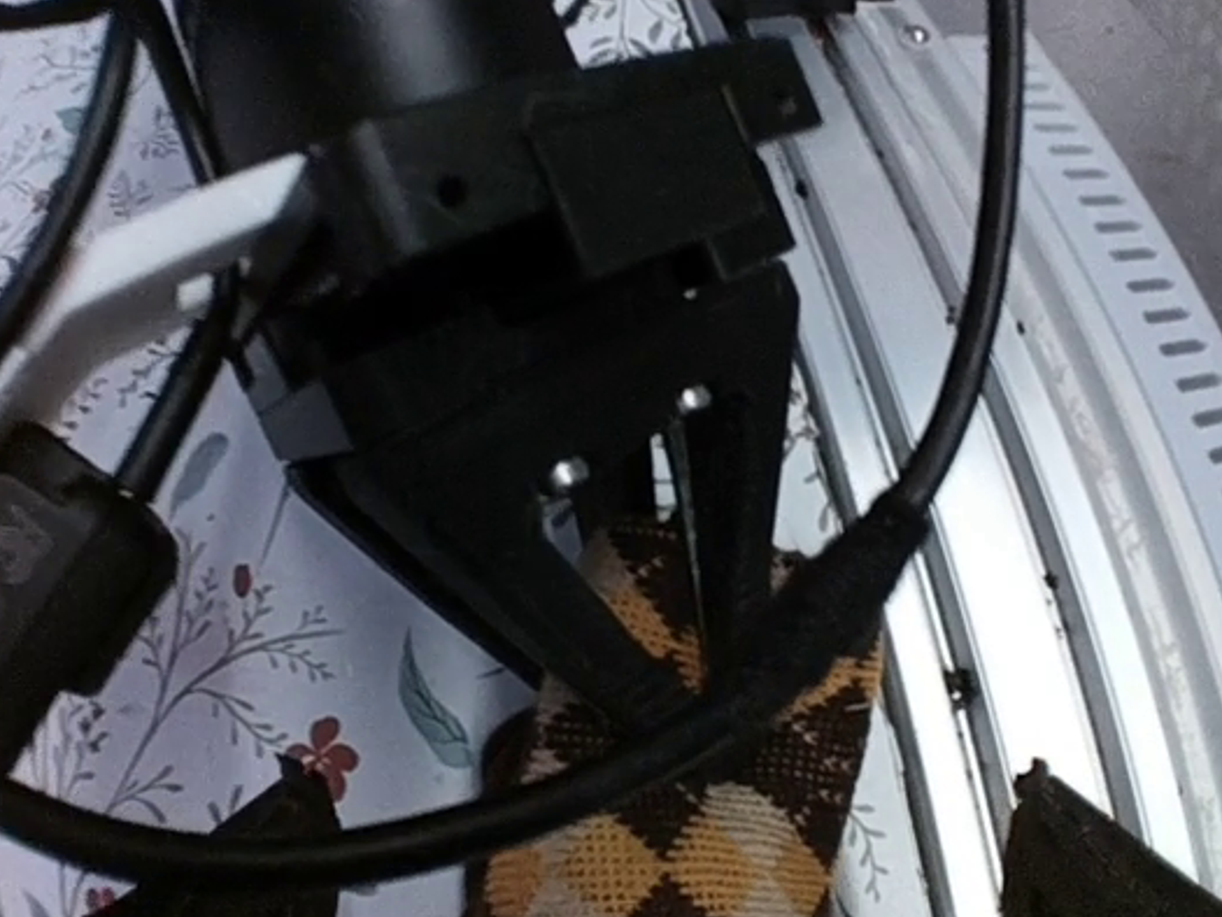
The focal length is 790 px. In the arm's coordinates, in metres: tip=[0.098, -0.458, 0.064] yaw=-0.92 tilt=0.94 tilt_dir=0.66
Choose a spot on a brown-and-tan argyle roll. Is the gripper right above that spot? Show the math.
Brown-and-tan argyle roll: at (690, 892)
Going straight down, the gripper lands at: (669, 829)
Error right in the picture ≈ 0.003 m
Error up in the picture ≈ -0.010 m
Picture right, in the arm's axes = (cos(yaw), sin(yaw)) = (cos(-0.92), sin(-0.92)) = (0.606, -0.796)
Picture up, in the arm's axes = (-sin(yaw), cos(yaw)) = (0.796, 0.606)
Move = error right × picture right + error up × picture up = 0.003 × (0.606, -0.796) + (-0.010) × (0.796, 0.606) = (-0.006, -0.008) m
Target = tip + move = (0.098, -0.458) + (-0.006, -0.008) = (0.092, -0.466) m
Length of the move = √((-0.006)² + (-0.008)²) = 0.010 m
Lined up (within 0.02 m)? 0.010 < 0.02, so yes
